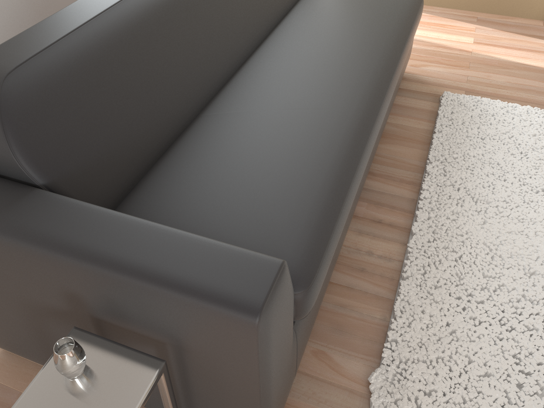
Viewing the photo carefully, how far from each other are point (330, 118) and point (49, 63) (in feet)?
2.86

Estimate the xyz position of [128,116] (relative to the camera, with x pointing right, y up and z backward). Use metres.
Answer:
(-0.41, 0.25, -1.44)

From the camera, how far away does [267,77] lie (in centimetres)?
189

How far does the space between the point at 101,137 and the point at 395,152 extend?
1404 millimetres

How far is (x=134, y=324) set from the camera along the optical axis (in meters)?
1.13

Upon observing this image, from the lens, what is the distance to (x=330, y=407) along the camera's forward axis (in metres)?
1.51

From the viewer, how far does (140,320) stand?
43.7 inches

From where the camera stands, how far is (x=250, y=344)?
3.31 ft

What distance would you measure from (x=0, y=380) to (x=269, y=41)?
4.99ft

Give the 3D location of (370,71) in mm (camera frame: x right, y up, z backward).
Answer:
(378, 507, -1930)

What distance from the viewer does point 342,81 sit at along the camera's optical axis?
1873mm

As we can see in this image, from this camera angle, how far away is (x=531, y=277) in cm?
179

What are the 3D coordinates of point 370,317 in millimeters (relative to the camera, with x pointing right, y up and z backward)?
(317, -363, -1717)

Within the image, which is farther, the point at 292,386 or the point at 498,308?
the point at 498,308

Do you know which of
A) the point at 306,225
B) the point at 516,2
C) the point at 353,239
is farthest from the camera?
the point at 516,2

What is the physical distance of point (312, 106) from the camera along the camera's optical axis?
5.74 feet

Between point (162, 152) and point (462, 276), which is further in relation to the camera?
point (462, 276)

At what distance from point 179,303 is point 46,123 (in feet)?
1.90

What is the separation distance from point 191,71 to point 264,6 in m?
0.64

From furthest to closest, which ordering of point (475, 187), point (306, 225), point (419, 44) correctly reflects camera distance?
point (419, 44) > point (475, 187) > point (306, 225)

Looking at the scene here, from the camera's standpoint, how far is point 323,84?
186cm

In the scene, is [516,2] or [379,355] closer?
[379,355]

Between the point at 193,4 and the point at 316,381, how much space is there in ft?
4.23
